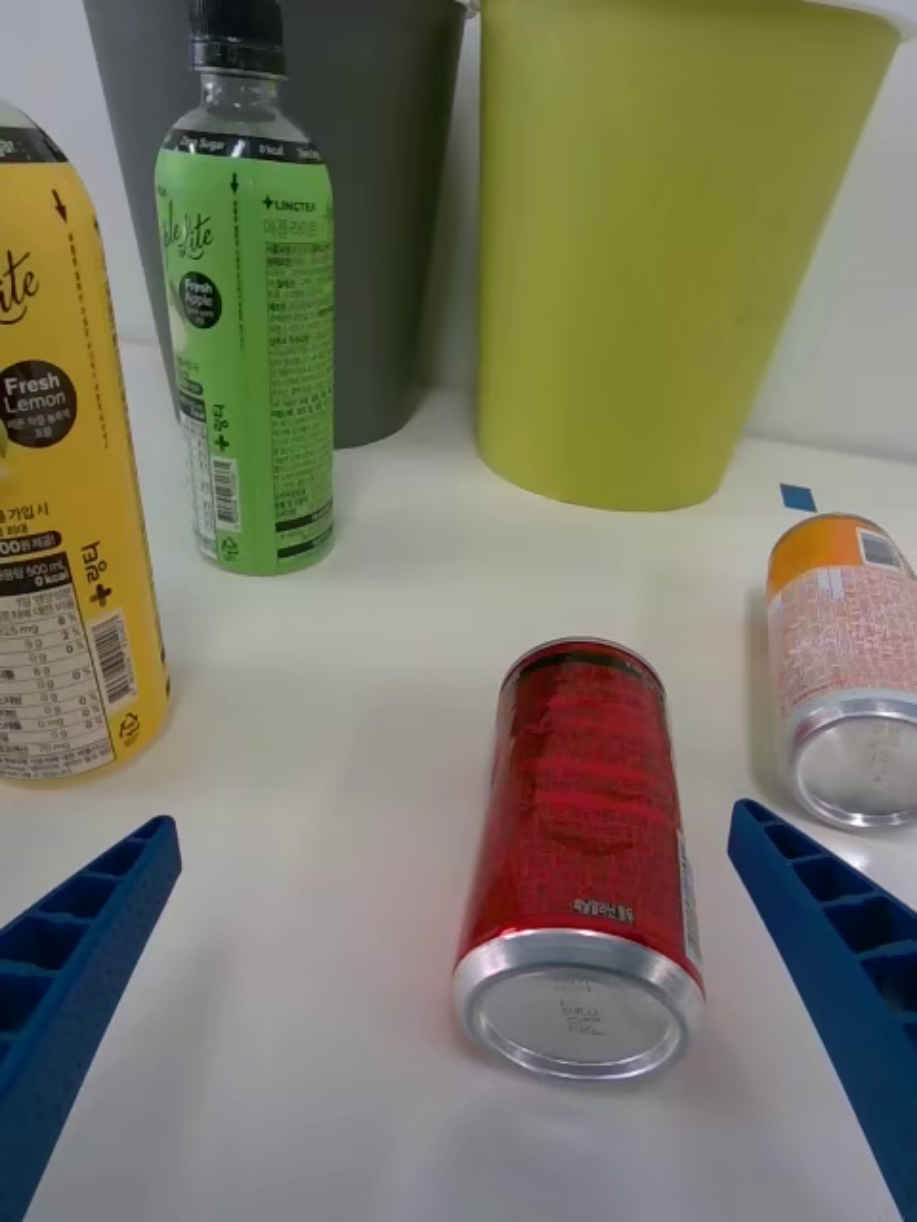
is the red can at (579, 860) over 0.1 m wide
no
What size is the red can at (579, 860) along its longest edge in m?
roughly 0.110 m
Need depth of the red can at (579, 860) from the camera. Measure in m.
roughly 0.156 m
